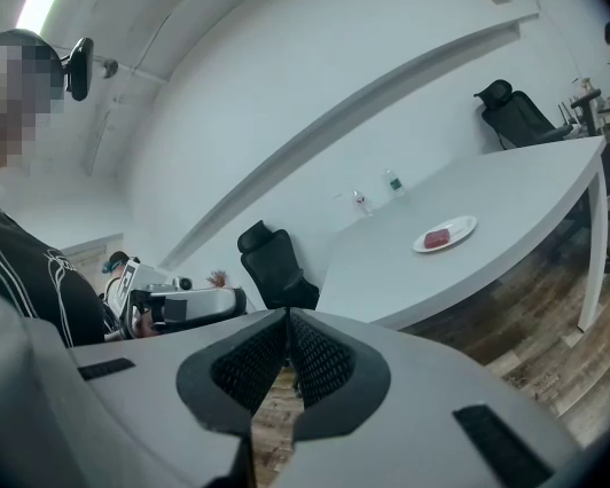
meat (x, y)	column 438, row 237
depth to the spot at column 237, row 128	1.062 m.
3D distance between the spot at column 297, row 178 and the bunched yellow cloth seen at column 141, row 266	Can't see any bunched yellow cloth.
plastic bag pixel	Not visible.
